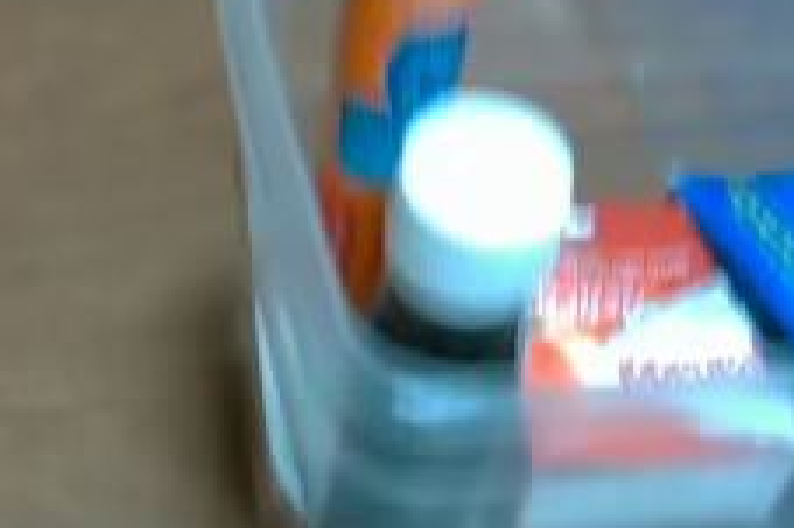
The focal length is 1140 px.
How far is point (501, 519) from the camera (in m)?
0.237
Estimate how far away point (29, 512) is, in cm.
26.6
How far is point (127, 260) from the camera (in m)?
0.318
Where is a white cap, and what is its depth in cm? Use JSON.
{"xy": [484, 187], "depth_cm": 18.5}
